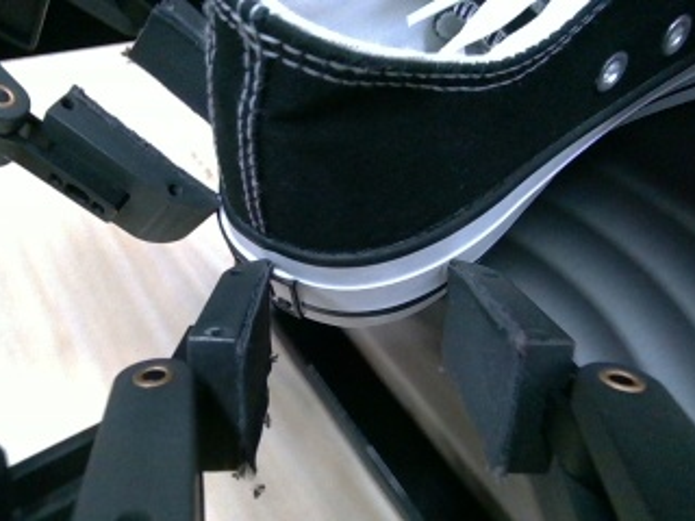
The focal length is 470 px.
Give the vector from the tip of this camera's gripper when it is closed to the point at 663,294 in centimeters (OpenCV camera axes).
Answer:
(9.2, 0.3, 3.3)

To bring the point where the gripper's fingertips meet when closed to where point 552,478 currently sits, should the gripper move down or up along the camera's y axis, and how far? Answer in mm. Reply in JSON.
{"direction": "down", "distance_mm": 26}

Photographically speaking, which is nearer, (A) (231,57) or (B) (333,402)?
(A) (231,57)

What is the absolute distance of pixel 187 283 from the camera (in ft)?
0.850

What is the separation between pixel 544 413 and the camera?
7.4 centimetres

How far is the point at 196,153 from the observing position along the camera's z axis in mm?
332

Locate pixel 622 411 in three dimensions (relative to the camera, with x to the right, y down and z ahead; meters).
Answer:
(0.035, 0.019, 0.062)

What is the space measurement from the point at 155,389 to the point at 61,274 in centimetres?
22.7

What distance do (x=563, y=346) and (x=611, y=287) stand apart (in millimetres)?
93

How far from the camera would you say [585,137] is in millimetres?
115

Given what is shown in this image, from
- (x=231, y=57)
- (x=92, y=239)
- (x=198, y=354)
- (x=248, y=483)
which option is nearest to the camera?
(x=198, y=354)

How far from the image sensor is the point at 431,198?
4.06 inches

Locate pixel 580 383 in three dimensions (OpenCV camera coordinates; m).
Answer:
(0.032, 0.017, 0.068)

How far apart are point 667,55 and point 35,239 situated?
29.4 cm

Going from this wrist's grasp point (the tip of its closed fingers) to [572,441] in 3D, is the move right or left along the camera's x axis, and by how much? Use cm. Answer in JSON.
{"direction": "right", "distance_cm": 3.1}

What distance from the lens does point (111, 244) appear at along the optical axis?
26.7cm

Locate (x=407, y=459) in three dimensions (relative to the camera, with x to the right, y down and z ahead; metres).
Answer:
(0.026, 0.087, 0.210)

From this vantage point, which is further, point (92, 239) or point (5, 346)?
point (92, 239)

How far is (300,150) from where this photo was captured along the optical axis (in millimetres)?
108

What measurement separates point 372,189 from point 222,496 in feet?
0.498

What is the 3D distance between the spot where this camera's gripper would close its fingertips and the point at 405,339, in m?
0.157

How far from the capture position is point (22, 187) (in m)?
0.282

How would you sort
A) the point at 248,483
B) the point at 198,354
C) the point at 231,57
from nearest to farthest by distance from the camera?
the point at 198,354, the point at 231,57, the point at 248,483

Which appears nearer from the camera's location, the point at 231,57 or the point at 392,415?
the point at 231,57

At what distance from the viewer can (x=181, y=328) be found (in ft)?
0.788

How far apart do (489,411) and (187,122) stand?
33.6 centimetres

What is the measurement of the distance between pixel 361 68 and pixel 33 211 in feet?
0.897
